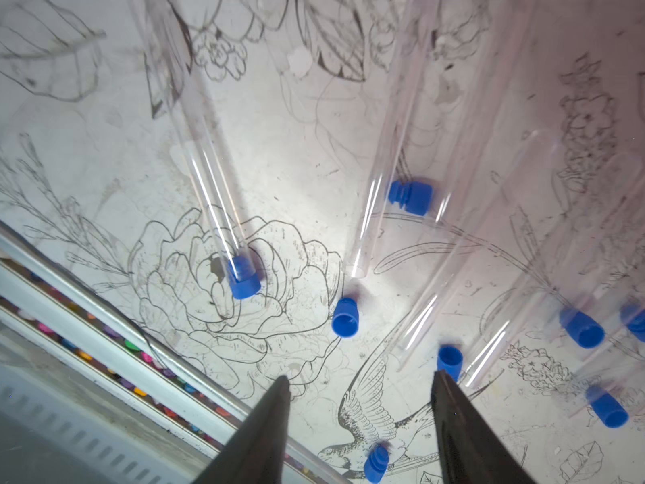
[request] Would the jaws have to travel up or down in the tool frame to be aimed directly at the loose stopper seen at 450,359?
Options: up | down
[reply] down
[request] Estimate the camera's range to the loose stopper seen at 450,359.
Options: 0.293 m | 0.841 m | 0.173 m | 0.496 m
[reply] 0.173 m
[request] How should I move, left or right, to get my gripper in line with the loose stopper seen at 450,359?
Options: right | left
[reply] right
